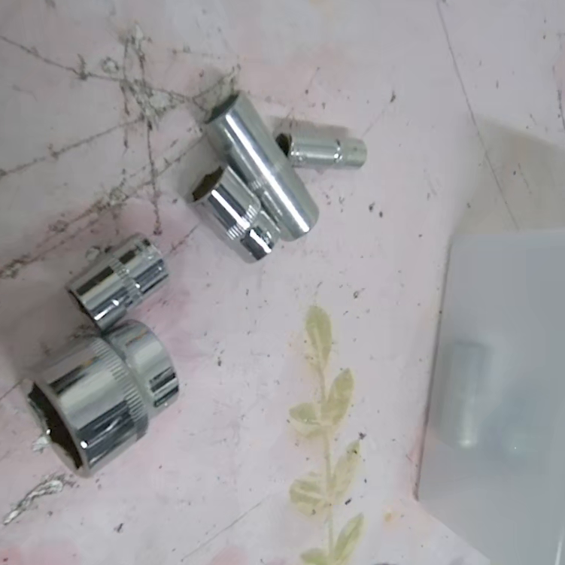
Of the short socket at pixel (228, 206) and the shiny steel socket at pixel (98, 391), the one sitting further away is the short socket.
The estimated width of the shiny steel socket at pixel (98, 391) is 4.1 centimeters.
